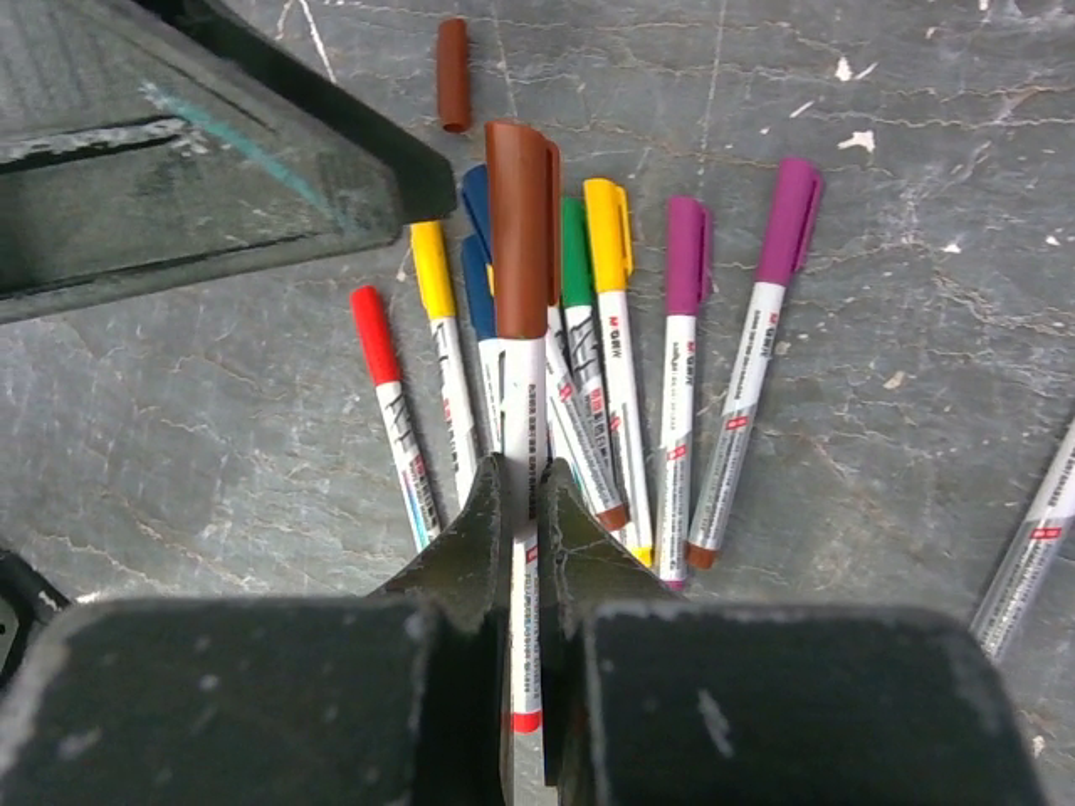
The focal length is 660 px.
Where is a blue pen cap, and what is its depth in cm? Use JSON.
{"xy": [476, 276], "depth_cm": 25.2}
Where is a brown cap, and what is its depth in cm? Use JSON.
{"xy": [524, 160], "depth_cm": 12.3}
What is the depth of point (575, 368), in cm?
23.9
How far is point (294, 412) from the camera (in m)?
0.295
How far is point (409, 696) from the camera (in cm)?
3.2
